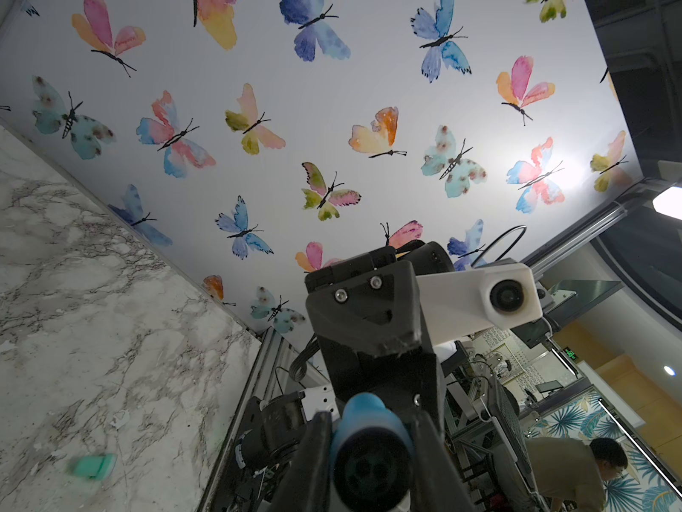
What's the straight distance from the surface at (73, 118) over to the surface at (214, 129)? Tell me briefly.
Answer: The Euclidean distance from the surface at (73, 118) to the surface at (214, 129) measures 27cm.
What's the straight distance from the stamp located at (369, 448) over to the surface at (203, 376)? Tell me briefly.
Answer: The Euclidean distance from the stamp located at (369, 448) to the surface at (203, 376) measures 58cm.
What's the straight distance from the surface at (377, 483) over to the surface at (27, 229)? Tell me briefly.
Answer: The Euclidean distance from the surface at (377, 483) to the surface at (27, 229) measures 65cm.
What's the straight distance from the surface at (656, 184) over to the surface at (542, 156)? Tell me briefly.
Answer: The Euclidean distance from the surface at (656, 184) to the surface at (542, 156) measures 25cm.
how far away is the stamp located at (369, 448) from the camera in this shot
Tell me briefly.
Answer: The stamp located at (369, 448) lies at roughly 8cm from the camera.
